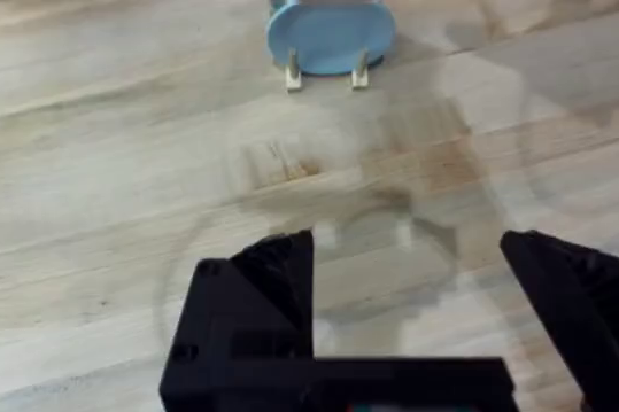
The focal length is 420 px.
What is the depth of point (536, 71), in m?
0.45
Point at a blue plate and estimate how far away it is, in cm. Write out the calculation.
Location: (329, 30)
Edges: (268, 36), (393, 38)
Apparent size = √((393 - 268)² + (38 - 36)²) = 125 px
True size ≈ 11.3 cm
Distance = focal length · true size / apparent size = 420 · 11.3 / 125 = 38.0 cm
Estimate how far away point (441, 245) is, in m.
0.44
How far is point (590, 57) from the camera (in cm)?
44.8
